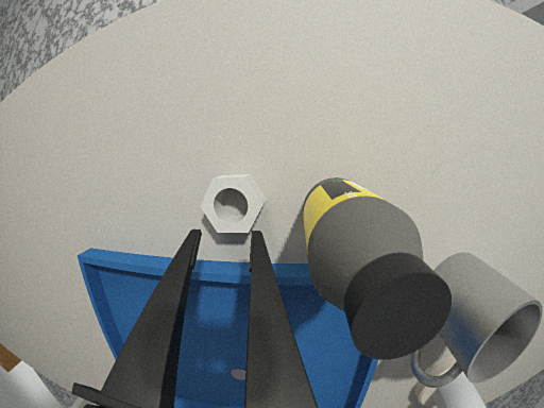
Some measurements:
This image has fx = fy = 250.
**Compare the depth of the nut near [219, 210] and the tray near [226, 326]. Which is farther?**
The tray

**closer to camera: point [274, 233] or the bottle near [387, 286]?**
The bottle near [387, 286]

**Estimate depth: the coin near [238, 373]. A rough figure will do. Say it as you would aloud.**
Twenty-two centimetres

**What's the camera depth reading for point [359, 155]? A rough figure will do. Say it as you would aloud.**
Seventeen centimetres

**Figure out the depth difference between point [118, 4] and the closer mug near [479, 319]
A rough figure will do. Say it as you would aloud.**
Eighty-seven centimetres

